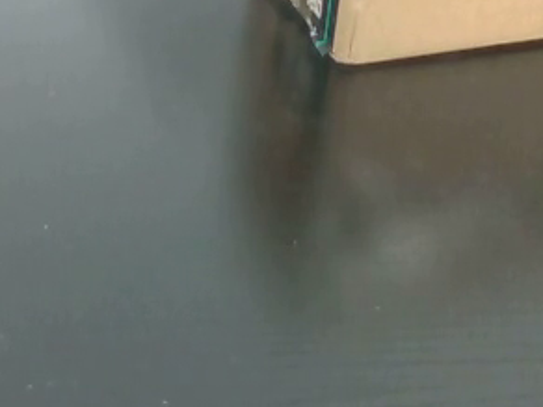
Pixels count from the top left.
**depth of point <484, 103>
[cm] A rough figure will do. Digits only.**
47

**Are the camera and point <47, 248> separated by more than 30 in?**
No.

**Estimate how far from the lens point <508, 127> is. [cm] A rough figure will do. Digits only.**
45

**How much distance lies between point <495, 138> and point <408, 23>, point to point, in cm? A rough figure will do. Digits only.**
7

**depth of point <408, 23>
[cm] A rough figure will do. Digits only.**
48

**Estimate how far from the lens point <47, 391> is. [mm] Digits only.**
310

